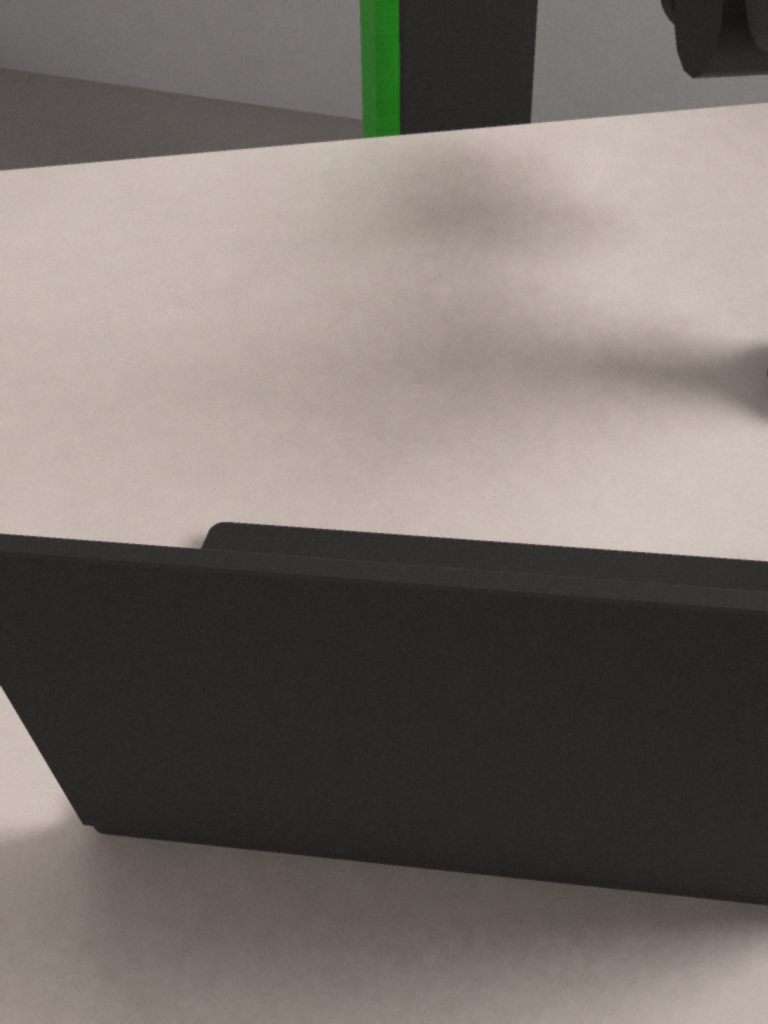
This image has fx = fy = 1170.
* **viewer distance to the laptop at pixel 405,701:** 37.1 cm.
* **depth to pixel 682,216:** 103.0 cm.
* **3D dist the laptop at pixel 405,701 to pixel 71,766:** 14.9 cm.
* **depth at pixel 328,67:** 359.8 cm.
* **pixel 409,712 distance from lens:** 37.6 cm.
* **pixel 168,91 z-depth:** 391.1 cm.
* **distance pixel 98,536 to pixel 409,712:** 33.7 cm.
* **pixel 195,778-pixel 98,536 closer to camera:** Pixel 195,778.
